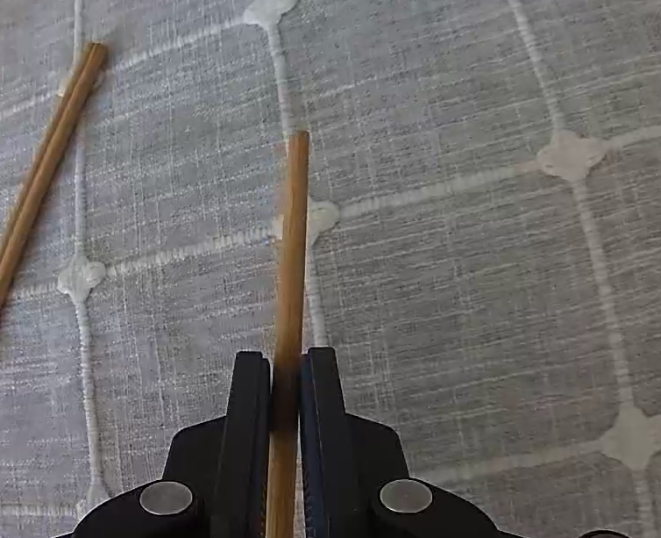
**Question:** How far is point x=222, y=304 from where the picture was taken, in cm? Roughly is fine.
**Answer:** Maybe 17 cm.

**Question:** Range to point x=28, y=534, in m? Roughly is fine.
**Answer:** It's roughly 0.17 m from the lens.

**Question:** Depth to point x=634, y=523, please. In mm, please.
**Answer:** 132 mm from the camera.

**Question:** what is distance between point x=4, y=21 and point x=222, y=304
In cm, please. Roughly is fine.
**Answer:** Roughly 15 cm in a straight line.

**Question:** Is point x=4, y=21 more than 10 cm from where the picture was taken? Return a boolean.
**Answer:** true

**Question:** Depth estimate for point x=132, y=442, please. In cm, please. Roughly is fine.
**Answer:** I'd say 17 cm.

